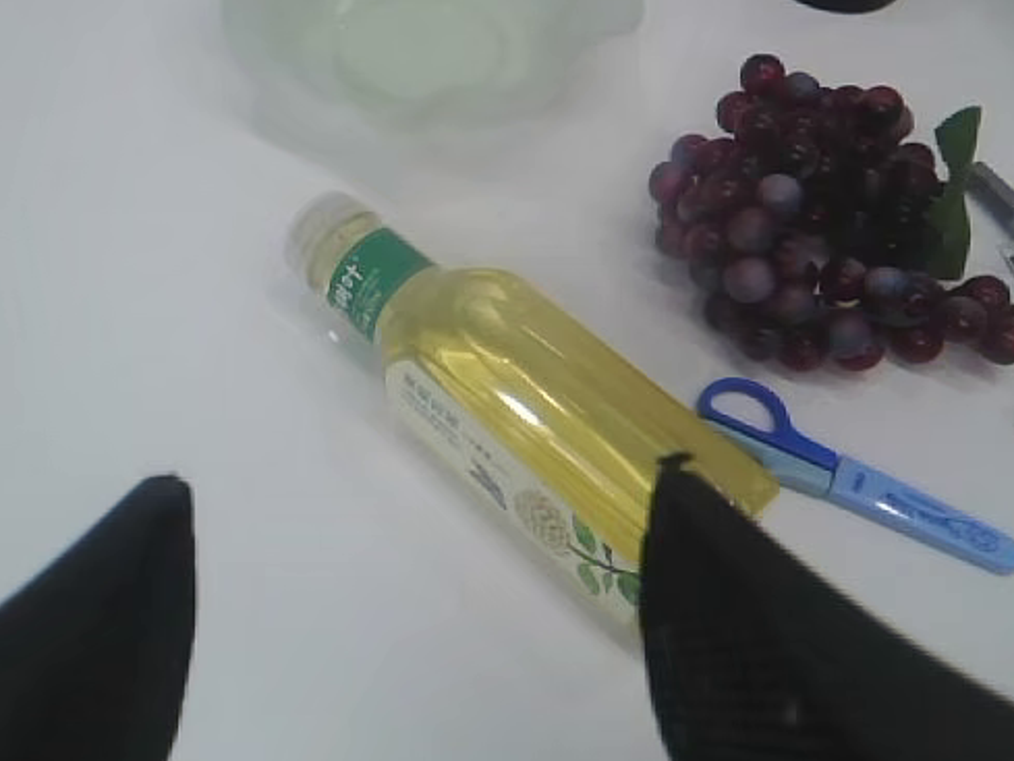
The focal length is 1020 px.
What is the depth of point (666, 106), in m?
0.522
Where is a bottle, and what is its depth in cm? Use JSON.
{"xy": [519, 399], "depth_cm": 34.7}
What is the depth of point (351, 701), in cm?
34.0
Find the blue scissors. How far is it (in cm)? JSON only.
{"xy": [809, 467], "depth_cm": 38.8}
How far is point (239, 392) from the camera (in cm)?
41.3
